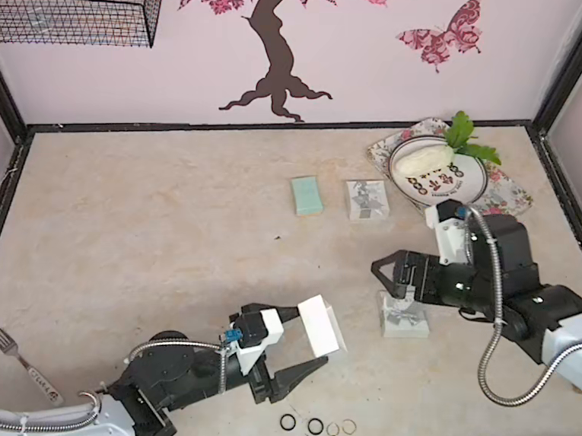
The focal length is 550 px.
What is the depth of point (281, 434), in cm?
82.5
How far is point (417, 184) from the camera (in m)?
1.114
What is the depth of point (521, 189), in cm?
110.7
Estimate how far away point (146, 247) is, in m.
1.039
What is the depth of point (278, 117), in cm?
124.5
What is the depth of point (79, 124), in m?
1.271
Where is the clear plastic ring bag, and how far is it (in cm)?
(367, 200), 105.6 cm
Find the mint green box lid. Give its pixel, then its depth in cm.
(306, 198), 107.4 cm
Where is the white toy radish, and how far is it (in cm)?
(459, 137), 116.1 cm
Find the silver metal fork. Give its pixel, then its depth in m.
(6, 342), 0.912 m
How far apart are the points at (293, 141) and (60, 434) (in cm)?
81.2
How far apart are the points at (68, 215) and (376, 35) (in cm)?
71.2
